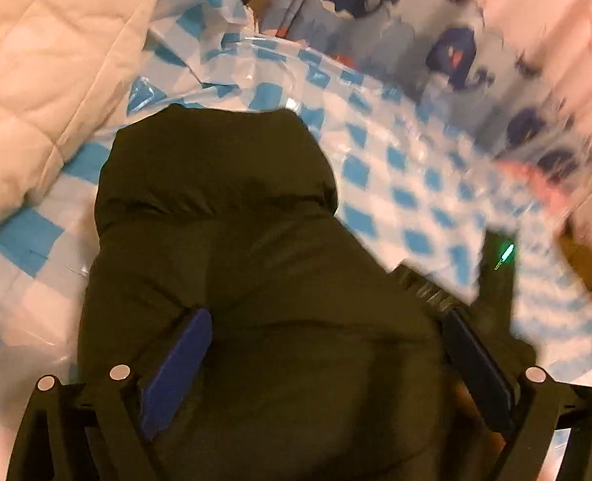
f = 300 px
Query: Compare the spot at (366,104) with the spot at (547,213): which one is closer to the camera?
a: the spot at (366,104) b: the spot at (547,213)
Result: a
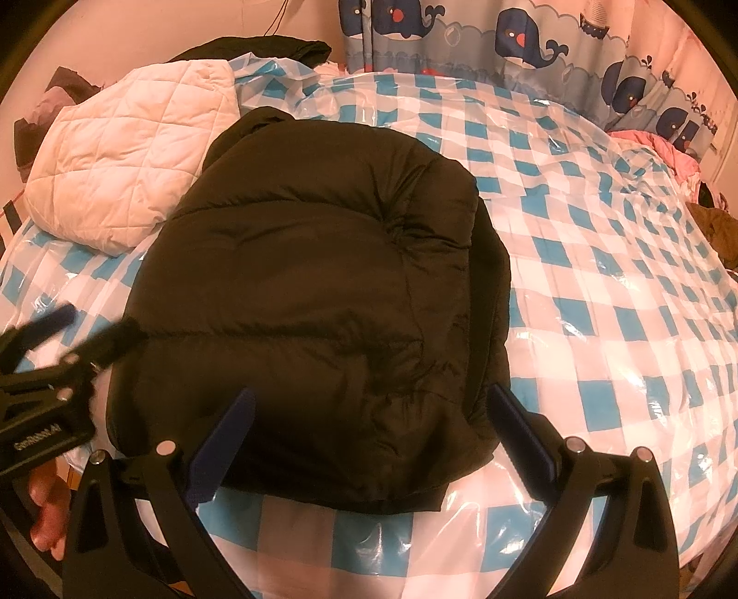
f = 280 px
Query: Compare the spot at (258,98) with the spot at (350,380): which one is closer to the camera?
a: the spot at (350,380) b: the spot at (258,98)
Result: a
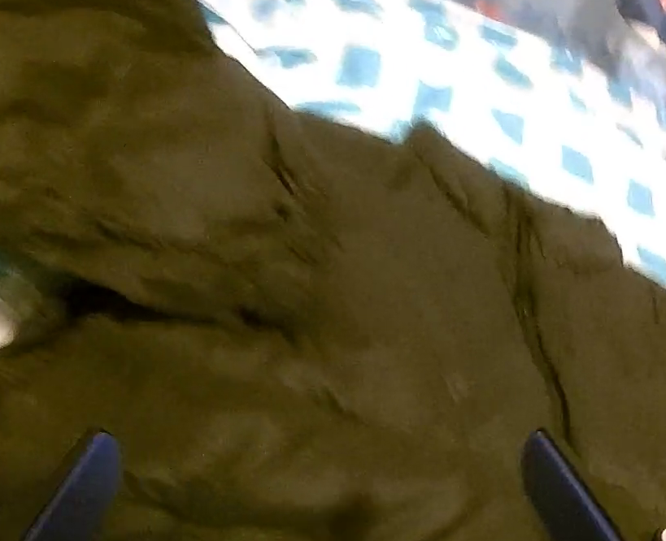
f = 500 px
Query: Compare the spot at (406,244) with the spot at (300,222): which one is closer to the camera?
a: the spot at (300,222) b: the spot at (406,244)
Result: a
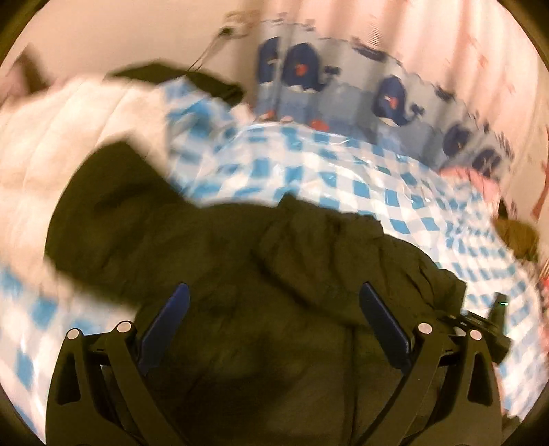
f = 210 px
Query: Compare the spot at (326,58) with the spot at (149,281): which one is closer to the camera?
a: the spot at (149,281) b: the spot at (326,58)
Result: a
